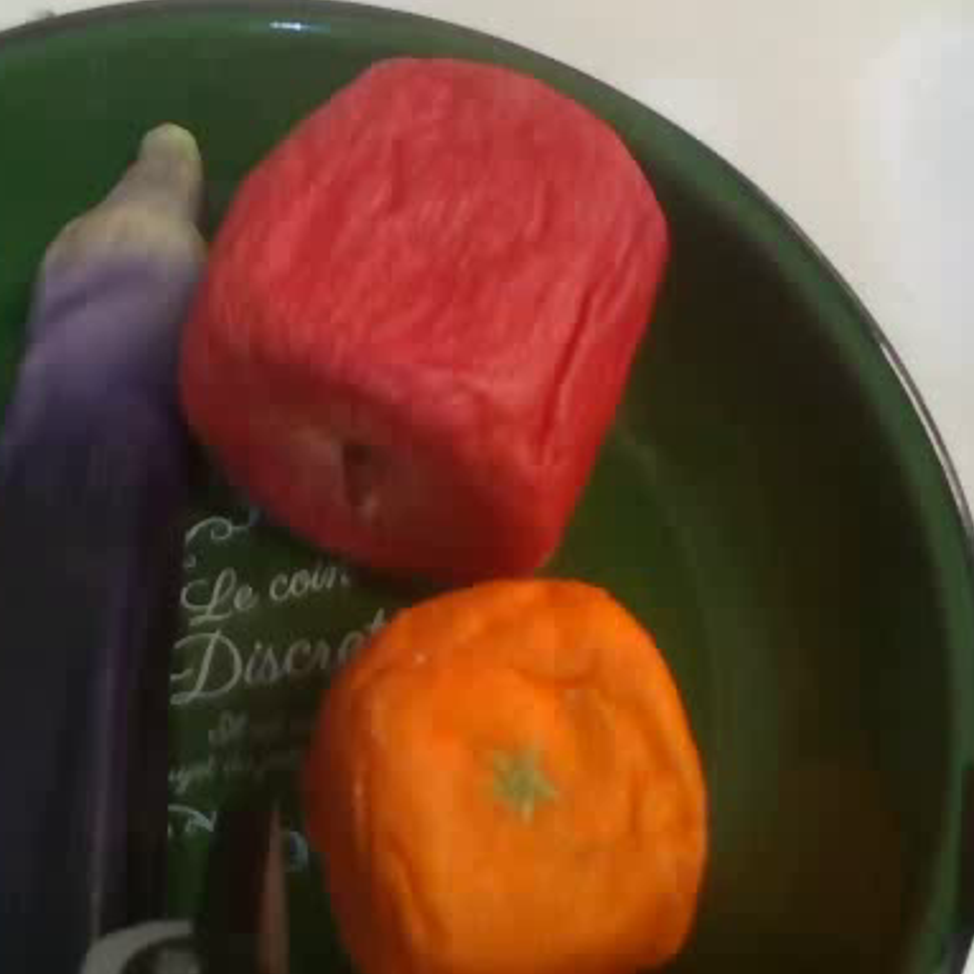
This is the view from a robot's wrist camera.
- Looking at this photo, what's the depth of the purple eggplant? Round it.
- Estimated at 21 centimeters.
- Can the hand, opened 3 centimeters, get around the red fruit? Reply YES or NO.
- NO
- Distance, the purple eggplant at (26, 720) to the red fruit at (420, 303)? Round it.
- Straight line: 8 centimeters.
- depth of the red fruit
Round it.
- 21 centimeters.
